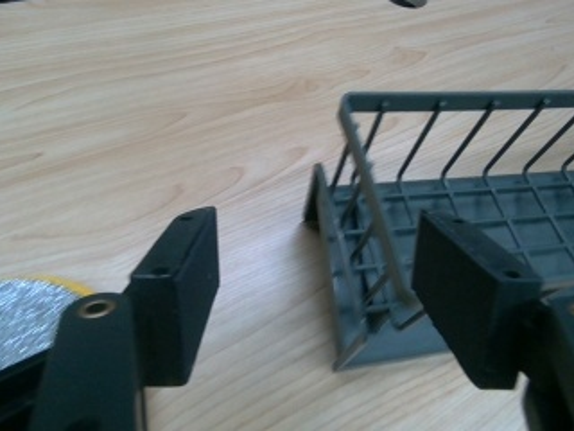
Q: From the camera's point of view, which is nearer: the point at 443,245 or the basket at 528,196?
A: point at 443,245
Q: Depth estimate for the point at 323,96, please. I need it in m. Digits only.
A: 0.315
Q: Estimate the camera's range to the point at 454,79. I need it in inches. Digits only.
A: 13.7
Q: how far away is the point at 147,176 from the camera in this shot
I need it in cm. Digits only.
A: 25.3
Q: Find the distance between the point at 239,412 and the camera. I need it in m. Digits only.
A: 0.189
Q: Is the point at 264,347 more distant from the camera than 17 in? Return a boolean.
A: false
